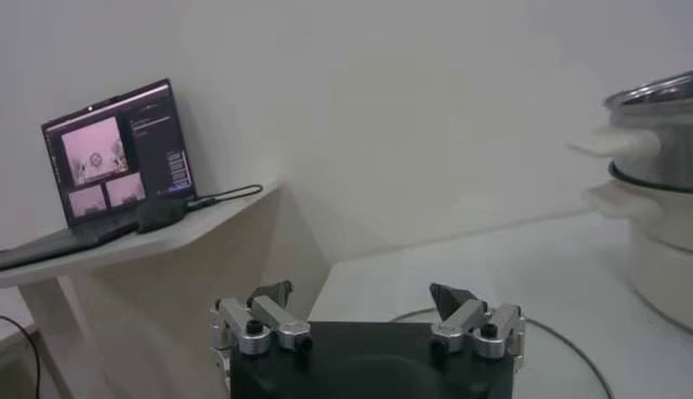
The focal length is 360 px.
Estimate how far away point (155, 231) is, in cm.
49.8
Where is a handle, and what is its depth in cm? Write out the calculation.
Pixel: (619, 204)
Edges: (589, 189), (656, 220)
Size in the image = √((656 - 589)² + (220 - 189)²) = 74 px
Real size ≈ 7.3 cm
Depth = focal length × real size / size in the image = 360 × 7.3 / 74 = 35.5 cm
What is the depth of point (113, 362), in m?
0.984
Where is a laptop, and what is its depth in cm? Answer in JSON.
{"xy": [114, 143], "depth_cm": 76.6}
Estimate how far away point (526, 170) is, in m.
0.650
